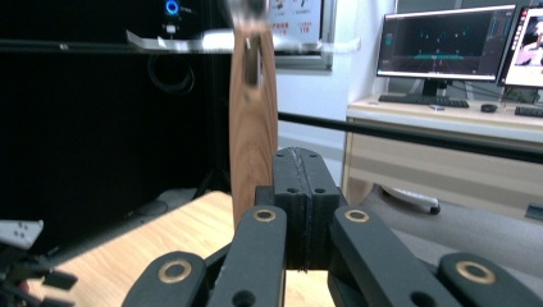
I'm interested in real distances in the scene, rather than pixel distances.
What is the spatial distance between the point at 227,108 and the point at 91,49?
0.725 metres

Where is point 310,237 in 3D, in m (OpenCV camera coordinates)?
(0.012, 0.025, 0.083)

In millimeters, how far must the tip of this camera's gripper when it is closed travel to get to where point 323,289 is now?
446

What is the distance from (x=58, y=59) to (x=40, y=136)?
339 mm

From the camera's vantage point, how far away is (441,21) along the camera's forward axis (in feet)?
4.785

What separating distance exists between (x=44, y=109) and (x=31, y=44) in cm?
28.5

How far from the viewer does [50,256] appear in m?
1.348

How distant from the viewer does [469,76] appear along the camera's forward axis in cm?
144.6

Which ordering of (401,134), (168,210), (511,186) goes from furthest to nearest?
(168,210), (511,186), (401,134)

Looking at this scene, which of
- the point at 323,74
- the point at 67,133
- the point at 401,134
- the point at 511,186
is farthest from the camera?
the point at 323,74

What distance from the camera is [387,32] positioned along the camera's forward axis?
1623mm

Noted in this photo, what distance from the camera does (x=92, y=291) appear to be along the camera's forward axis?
479mm

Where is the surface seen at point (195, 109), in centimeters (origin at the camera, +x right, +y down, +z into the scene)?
(-48.8, -28.4, 180.2)

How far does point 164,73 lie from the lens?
5.143 feet

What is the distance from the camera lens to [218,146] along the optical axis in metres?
1.693

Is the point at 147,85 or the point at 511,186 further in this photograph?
the point at 147,85

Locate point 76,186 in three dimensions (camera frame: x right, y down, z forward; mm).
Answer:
(-965, 163, 1370)

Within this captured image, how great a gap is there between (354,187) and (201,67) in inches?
46.60

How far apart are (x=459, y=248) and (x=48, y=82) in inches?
83.57

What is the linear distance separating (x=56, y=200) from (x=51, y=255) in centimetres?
28.4

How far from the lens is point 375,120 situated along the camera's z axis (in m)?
1.380

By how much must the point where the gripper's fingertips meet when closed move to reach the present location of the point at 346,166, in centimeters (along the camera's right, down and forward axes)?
(42.4, 7.2, 148.2)

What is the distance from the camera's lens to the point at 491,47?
136.6 cm

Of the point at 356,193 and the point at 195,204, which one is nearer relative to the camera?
the point at 195,204

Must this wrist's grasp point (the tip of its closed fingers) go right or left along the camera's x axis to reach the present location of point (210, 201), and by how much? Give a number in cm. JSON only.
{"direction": "left", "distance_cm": 17.8}

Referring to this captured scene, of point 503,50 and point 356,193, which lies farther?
point 356,193

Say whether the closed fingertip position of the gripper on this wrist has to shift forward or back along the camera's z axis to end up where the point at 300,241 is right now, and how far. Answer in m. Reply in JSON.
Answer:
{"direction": "back", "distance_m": 0.029}
